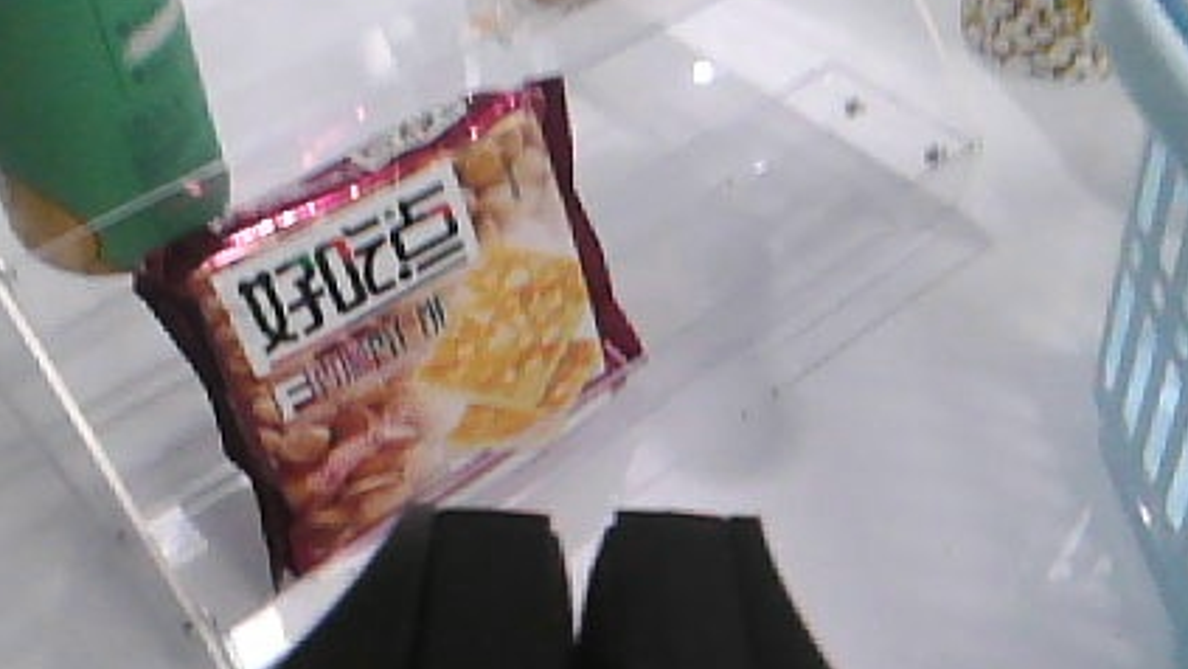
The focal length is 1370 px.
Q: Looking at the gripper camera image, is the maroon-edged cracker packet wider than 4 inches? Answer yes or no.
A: yes
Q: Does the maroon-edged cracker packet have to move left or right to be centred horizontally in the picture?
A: right
